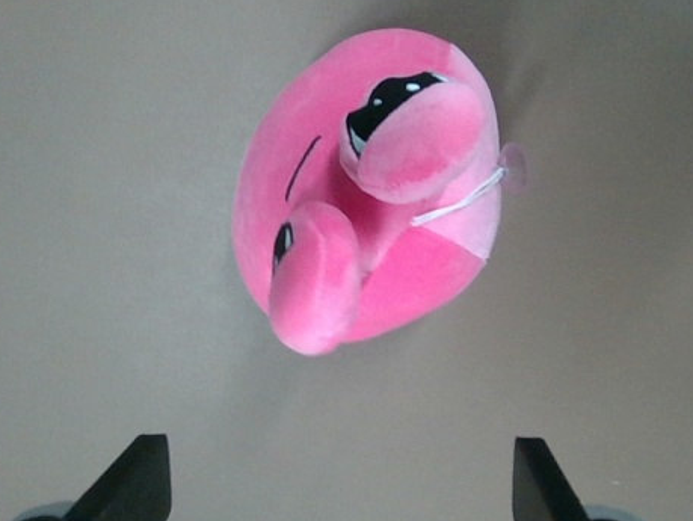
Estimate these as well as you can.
Q: What's the range from the camera to the surface at (207, 56)? Answer in a sentence.
A: The surface at (207, 56) appears at a camera distance of 391mm.
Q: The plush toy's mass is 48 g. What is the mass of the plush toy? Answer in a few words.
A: 48 g
Q: From where the camera is, is the pink toy at (369, 194) the more distant one compared to the surface at (600, 326)? (Y/N)
A: N.
Q: Find the depth of the surface at (539, 319). Answer in a sentence.
A: In this image, the depth of the surface at (539, 319) is roughly 426mm.
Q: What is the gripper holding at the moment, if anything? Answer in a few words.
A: Nothing, it's empty
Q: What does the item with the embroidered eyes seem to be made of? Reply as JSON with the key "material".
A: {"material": "plush fabric"}
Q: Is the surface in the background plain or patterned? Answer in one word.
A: Plain
